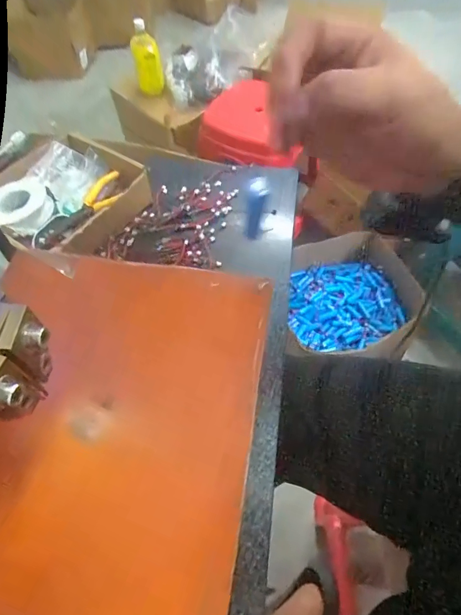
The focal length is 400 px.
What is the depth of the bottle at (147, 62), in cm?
113.2
